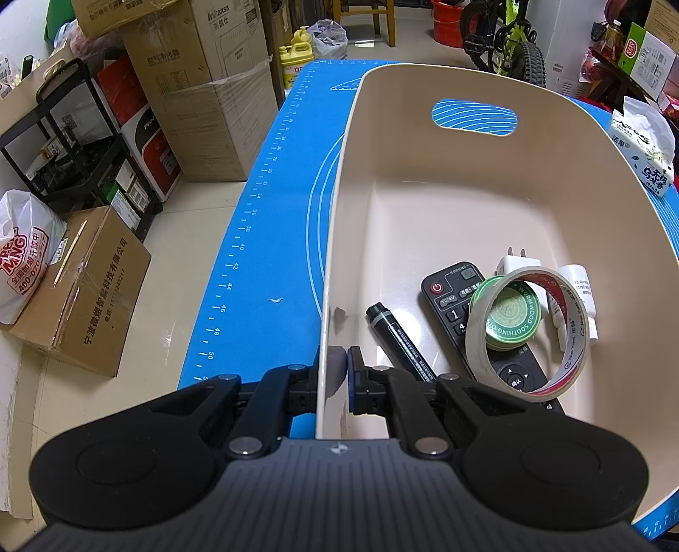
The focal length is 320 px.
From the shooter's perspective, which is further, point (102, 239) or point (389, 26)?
point (389, 26)

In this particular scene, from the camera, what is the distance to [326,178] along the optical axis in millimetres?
306

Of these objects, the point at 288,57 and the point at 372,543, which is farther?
the point at 288,57

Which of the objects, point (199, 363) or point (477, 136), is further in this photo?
point (477, 136)

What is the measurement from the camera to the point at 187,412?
0.240 feet

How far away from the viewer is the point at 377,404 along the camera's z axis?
9.6 centimetres

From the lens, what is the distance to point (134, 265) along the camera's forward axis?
75.3cm

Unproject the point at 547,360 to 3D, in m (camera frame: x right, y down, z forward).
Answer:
(0.156, 0.062, 0.197)

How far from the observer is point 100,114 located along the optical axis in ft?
1.92

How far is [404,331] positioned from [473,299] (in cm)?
5.1

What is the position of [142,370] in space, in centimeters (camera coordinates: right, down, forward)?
(-50.3, 23.5, 66.8)

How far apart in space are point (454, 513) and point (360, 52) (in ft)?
6.53

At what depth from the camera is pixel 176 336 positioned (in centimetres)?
71.4

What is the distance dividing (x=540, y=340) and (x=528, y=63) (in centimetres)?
61.3

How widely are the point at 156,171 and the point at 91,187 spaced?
10.92 inches

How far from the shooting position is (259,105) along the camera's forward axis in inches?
36.05

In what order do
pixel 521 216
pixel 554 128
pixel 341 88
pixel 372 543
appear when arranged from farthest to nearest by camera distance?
pixel 341 88 → pixel 521 216 → pixel 554 128 → pixel 372 543

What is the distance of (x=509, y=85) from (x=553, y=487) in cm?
27.6

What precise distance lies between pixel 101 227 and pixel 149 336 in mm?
310

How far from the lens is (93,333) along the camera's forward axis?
1.925ft

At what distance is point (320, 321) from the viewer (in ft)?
0.76

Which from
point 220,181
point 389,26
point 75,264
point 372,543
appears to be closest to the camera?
point 372,543

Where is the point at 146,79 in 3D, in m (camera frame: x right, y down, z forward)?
(-0.532, -0.543, 0.621)
